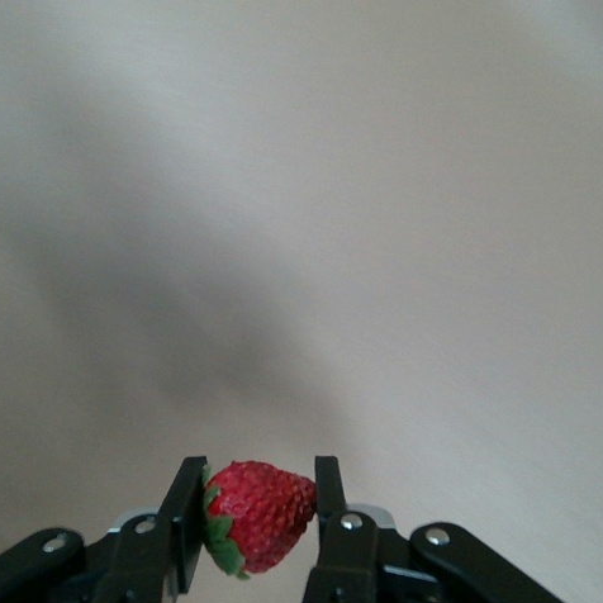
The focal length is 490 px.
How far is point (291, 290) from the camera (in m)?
0.24
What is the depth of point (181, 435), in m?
0.24
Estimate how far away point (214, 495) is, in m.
0.14
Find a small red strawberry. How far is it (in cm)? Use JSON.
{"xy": [257, 506], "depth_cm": 13.3}
